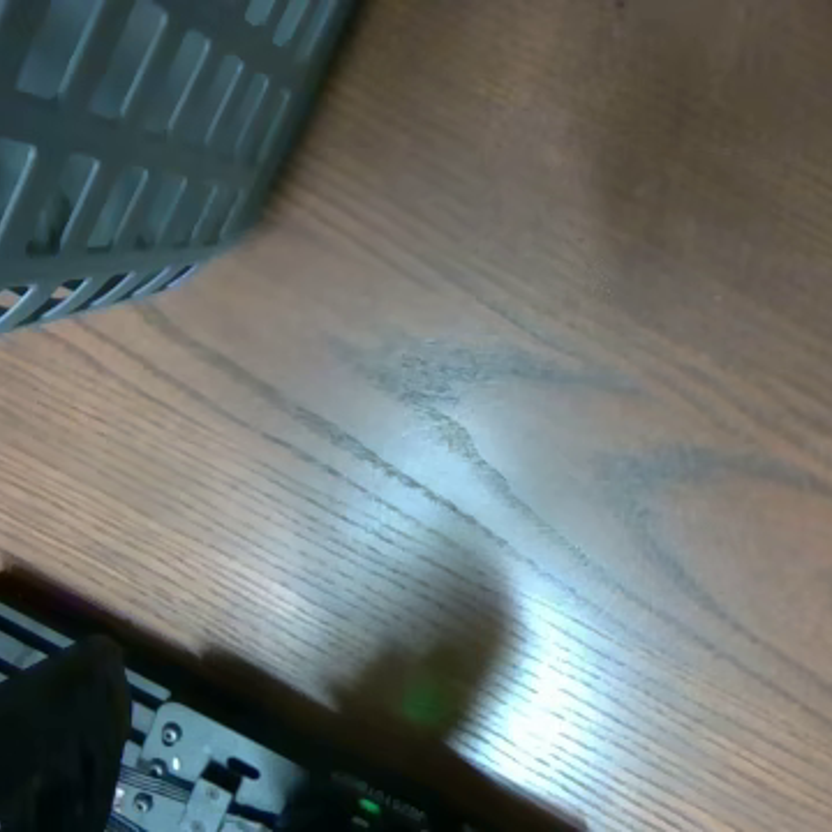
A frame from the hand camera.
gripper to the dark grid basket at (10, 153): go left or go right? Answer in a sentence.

To center on the dark grid basket at (10, 153), the arm must translate left.

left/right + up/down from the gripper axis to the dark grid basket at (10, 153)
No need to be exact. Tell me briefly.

Move 10cm left and 5cm up.

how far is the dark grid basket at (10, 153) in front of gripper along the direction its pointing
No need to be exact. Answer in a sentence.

Moving straight along its axis, the tool tip reaches the level of the dark grid basket at (10, 153) after 9cm.

